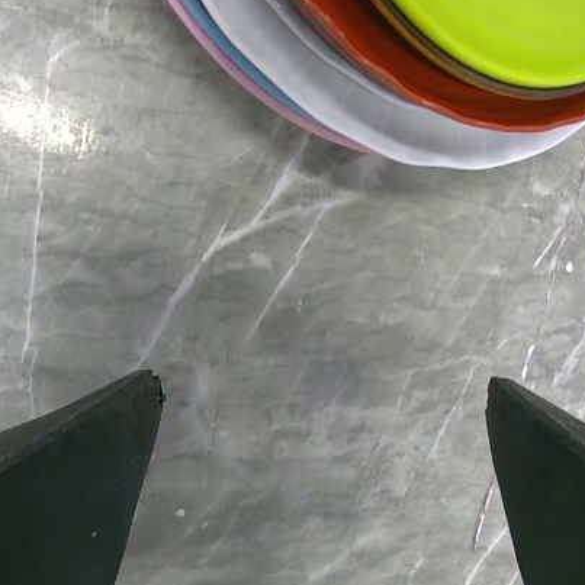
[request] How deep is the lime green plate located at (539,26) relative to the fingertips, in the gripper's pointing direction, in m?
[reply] around 0.078 metres
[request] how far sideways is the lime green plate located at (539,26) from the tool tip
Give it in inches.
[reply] 2.3 inches right
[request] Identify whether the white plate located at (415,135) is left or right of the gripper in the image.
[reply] right
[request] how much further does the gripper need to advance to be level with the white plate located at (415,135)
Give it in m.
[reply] around 0.074 metres
